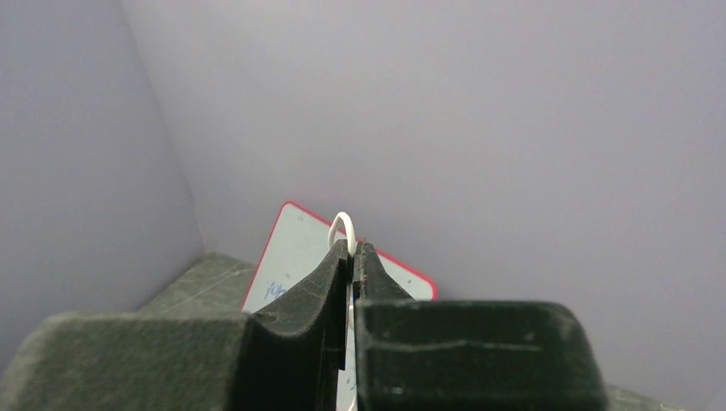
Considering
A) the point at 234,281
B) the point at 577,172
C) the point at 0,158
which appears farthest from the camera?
the point at 234,281

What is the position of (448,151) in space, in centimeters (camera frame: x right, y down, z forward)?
(13.2, -8.7, 62.4)

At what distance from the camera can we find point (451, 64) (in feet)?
1.801

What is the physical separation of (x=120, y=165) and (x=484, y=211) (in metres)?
0.782

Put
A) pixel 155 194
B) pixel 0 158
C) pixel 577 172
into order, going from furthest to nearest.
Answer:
pixel 155 194 > pixel 0 158 > pixel 577 172

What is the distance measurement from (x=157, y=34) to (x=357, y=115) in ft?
1.556

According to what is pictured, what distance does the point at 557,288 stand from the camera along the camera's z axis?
2.166 feet

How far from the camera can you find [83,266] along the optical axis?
0.788 m

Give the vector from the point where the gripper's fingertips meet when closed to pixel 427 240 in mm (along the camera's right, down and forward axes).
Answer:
(120, 53, 587)

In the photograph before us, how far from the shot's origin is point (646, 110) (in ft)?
1.545

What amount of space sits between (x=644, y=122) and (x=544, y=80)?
13.7 cm

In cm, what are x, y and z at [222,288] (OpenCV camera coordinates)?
(-38.1, 22.0, 95.5)

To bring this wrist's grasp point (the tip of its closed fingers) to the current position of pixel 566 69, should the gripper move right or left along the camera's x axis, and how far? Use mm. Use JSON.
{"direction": "right", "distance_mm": 266}

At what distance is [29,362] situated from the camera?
0.103 ft

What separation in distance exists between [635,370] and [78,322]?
871 millimetres

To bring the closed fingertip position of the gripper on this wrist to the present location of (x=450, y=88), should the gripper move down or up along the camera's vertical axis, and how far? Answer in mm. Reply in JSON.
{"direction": "up", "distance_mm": 195}

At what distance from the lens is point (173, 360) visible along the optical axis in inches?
1.22

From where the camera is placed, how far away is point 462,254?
2.351ft

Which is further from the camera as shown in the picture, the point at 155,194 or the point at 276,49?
the point at 155,194

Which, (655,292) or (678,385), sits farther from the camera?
(678,385)

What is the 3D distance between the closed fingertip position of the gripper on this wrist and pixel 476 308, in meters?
0.117

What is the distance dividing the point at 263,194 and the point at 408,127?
1.378ft

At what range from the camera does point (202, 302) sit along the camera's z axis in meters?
0.928

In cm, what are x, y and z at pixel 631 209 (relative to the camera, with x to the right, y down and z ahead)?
(38.4, 0.8, 54.0)

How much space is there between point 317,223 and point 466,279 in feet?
1.047

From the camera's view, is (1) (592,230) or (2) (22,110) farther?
(2) (22,110)

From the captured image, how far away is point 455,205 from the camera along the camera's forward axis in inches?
26.35
